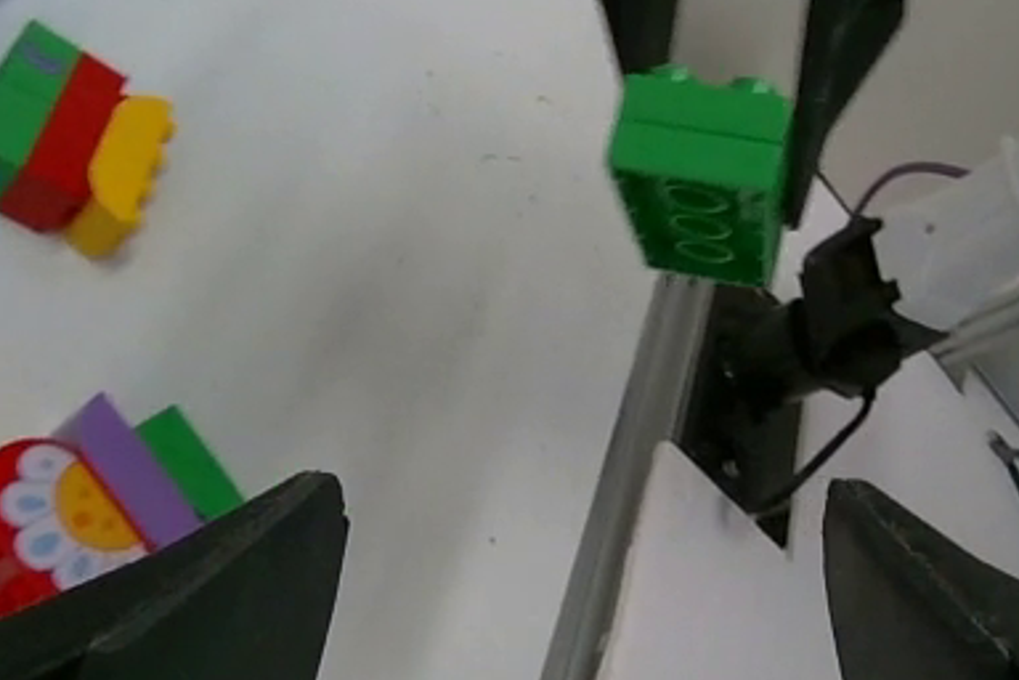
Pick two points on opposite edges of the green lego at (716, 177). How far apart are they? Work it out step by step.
True size ≈ 3.1 cm
Endpoints: (611, 168), (781, 183)
Size in the image = √((781 - 611)² + (183 - 168)²) = 171 px
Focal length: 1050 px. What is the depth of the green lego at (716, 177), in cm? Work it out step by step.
Distance = focal length · true size / size in the image = 1050 · 3.1 / 171 = 19.0 cm
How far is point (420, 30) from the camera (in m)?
0.605
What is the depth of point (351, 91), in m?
0.542
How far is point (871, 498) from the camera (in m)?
0.132
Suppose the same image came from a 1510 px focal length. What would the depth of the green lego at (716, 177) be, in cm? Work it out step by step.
Distance = focal length · true size / size in the image = 1510 · 3.1 / 171 = 27.4 cm
